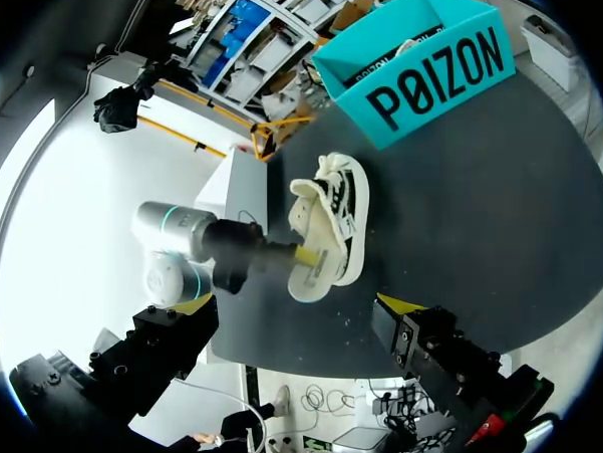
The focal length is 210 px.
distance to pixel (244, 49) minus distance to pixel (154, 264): 50.4 in
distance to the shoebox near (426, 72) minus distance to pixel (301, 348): -6.5 in
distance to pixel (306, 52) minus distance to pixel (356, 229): 59.9 in
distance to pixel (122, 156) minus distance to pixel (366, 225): 37.2 in
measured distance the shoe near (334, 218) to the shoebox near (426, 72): 11.5 in
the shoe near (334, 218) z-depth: 12.4 in
